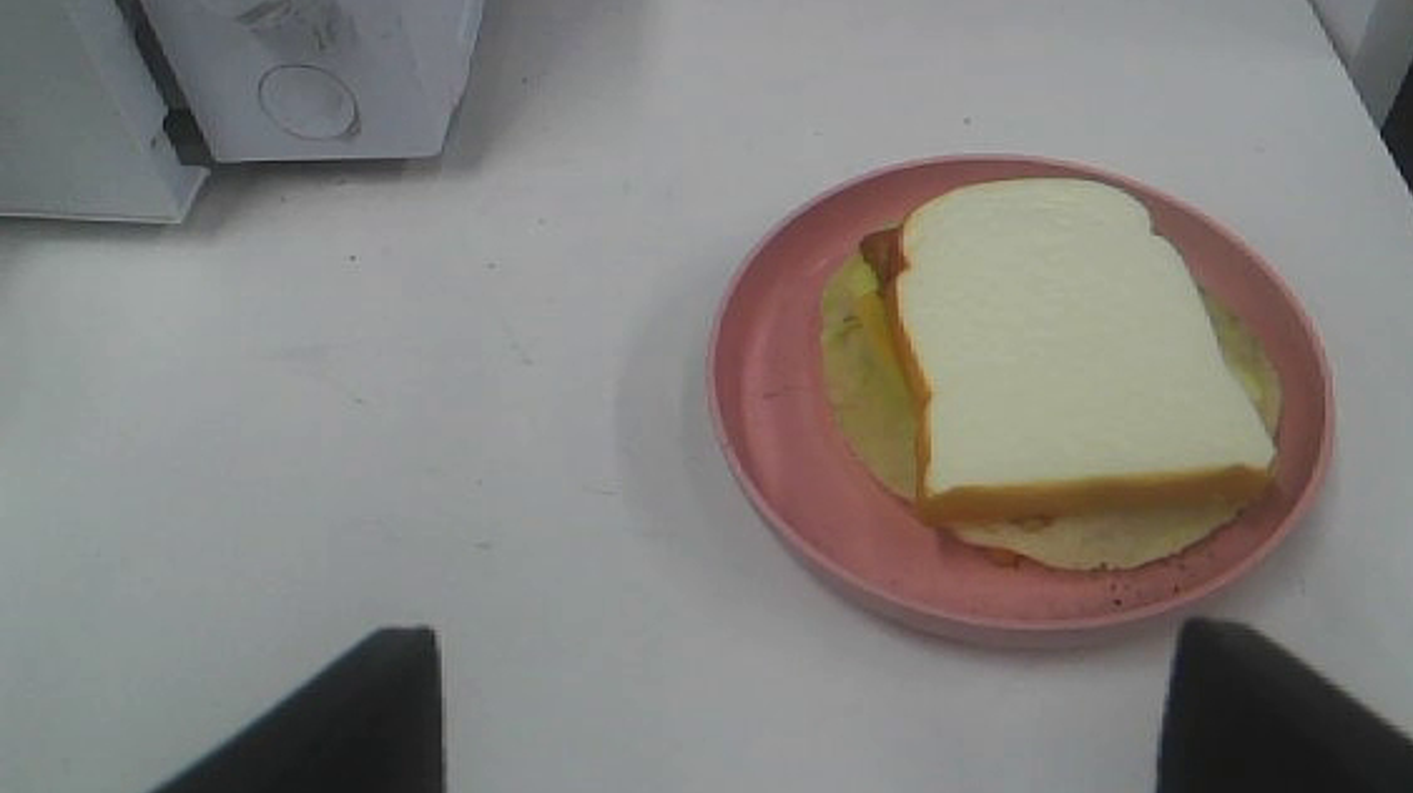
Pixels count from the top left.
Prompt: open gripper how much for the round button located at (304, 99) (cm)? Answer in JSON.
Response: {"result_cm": 3.6}

